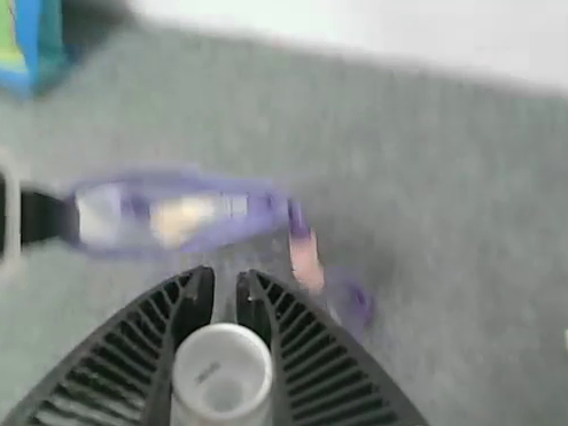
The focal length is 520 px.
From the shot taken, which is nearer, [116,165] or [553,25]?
[553,25]

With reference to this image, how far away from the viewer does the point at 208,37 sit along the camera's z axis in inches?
24.58

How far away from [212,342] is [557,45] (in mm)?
479

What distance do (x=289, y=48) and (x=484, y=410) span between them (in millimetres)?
416

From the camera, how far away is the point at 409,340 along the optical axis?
15.11 inches

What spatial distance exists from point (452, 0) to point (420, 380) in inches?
13.11

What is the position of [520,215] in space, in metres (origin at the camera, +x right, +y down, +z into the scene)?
(0.193, 0.002, 0.433)

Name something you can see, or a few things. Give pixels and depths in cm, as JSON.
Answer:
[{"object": "white tube", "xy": [222, 376], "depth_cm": 10.7}]

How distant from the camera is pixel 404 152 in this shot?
0.487 metres

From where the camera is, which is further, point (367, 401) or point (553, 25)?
point (553, 25)

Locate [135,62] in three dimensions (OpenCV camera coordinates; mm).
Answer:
(-182, -185, 625)

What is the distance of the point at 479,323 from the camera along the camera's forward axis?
385 millimetres

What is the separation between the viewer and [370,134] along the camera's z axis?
1.659ft

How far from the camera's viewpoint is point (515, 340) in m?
0.375

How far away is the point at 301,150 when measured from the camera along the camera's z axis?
505 millimetres

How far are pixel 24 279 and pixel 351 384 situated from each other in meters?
0.438

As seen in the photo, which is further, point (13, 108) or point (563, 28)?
point (13, 108)

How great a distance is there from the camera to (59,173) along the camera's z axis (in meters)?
0.529
